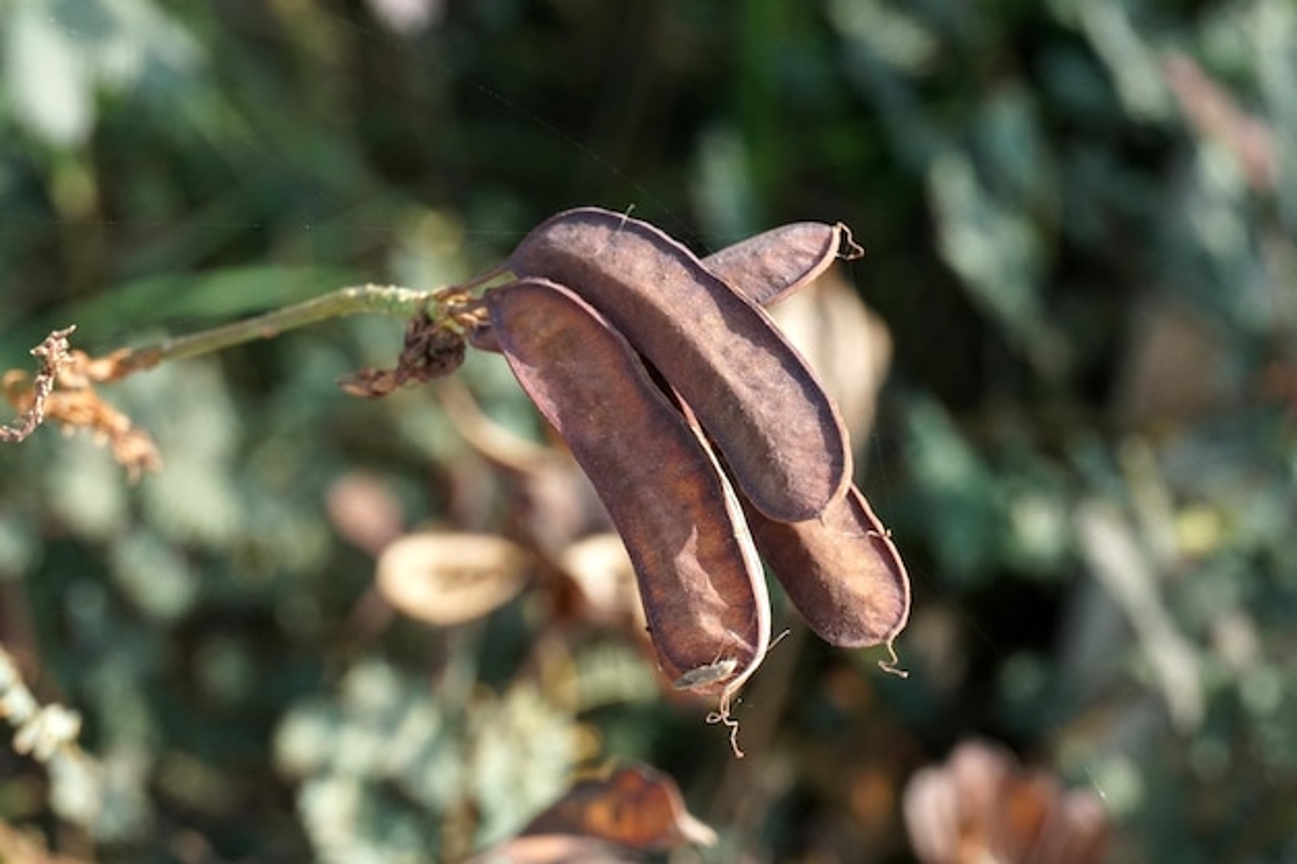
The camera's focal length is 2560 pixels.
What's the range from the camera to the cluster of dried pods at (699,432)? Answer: Around 27.1cm
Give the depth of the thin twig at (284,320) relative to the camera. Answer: Around 28.9cm
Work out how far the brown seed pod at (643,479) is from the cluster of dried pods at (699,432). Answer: Around 0.9cm
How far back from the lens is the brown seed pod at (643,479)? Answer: Around 26.5cm
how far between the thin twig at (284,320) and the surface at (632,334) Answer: Around 4.3cm
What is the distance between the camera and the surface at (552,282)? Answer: Around 27.3cm
